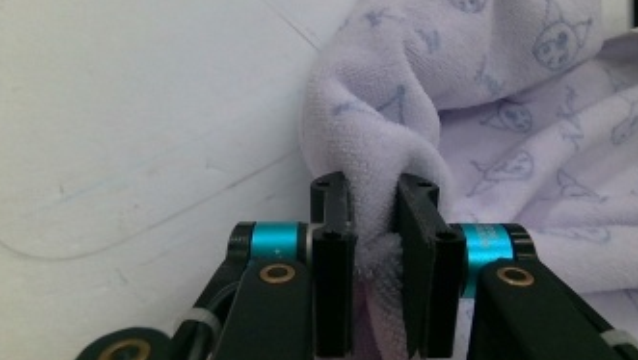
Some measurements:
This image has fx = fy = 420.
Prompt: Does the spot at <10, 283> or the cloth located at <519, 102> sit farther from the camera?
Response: The cloth located at <519, 102> is further.

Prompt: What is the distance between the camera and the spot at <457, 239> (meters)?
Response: Looks like 0.076 meters.

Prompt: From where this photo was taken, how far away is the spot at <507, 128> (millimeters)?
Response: I'd estimate 185 millimeters.

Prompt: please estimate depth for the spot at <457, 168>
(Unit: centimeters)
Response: I'd estimate 16.7 centimeters.

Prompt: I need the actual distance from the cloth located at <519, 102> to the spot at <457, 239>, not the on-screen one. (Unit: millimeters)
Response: My estimate is 142 millimeters.

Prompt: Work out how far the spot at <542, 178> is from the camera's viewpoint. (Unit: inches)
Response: Its depth is about 6.5 inches.

